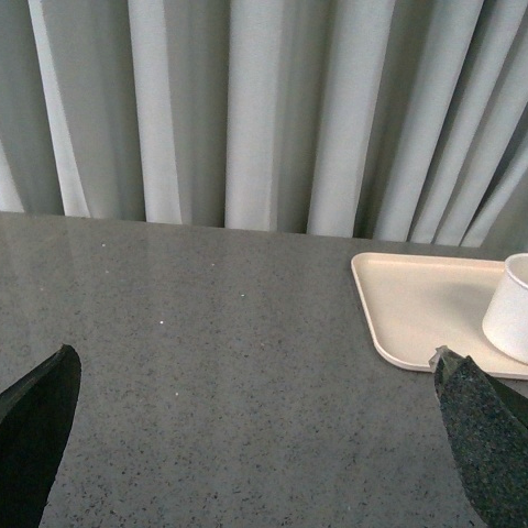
Q: how far left or right do the fingers have to go to be in line with the mug
Roughly is fine.
A: 29 centimetres to the right
Q: How far ahead along the tool axis is the mug from the TCP? Roughly is fine.
A: 26 centimetres
